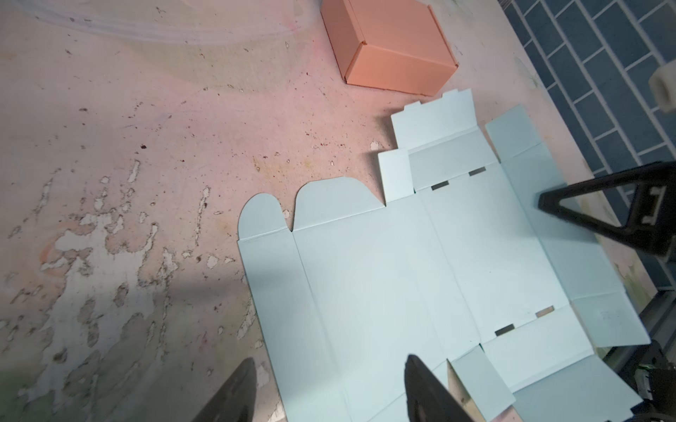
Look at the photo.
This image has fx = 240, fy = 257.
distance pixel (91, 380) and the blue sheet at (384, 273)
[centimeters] That's roughly 20 centimetres.
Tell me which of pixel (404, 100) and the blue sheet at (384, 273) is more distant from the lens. Farther: pixel (404, 100)
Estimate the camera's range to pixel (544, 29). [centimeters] 58 centimetres or so.
